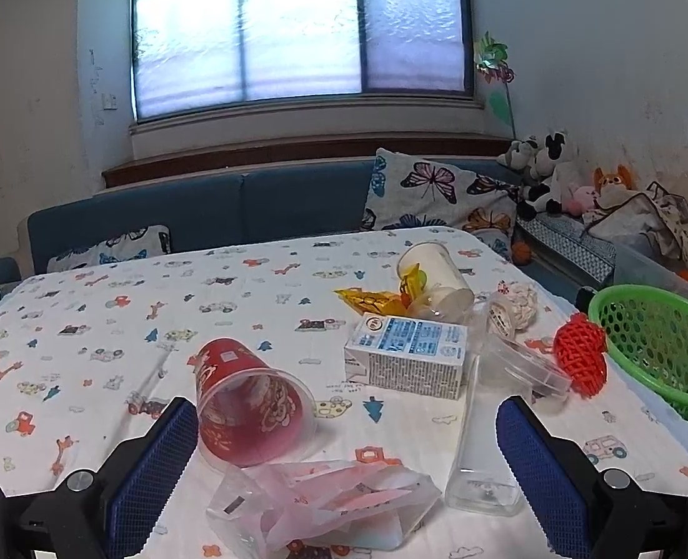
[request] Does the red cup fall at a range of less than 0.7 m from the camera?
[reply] yes
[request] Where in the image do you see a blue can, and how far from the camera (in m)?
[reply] not in view
